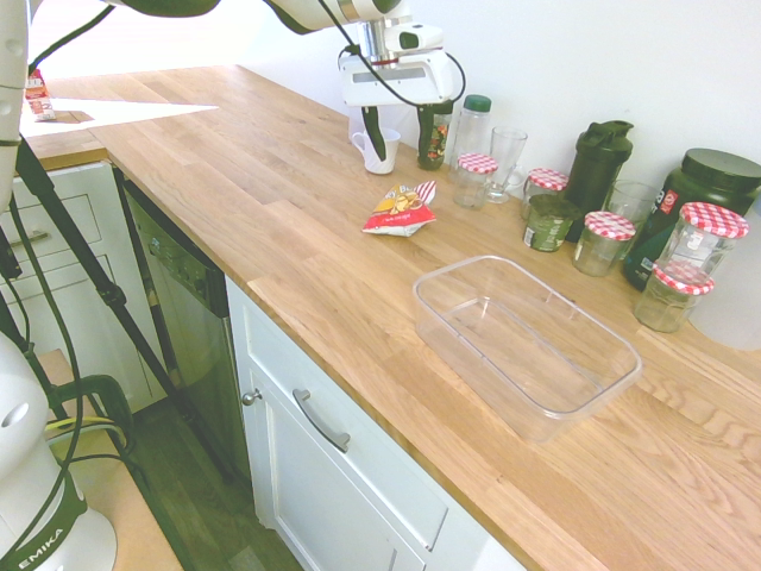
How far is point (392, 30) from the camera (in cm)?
67.9
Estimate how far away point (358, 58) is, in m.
0.755
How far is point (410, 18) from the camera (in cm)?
69.4
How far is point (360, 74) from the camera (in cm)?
76.9
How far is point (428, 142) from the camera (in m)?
0.786
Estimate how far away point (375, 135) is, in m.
0.821
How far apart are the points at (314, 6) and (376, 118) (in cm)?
22.1
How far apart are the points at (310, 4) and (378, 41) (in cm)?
12.0
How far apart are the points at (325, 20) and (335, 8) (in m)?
0.029
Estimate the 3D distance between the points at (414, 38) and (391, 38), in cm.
3.6
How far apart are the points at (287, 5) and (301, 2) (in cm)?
1.9
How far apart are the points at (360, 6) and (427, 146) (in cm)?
24.9
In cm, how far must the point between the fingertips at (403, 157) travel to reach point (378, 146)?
5.0
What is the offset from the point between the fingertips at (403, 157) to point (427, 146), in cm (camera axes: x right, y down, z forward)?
3.9, -0.8, -3.7
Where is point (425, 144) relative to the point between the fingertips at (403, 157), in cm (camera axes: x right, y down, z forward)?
3.4, -0.9, -4.8
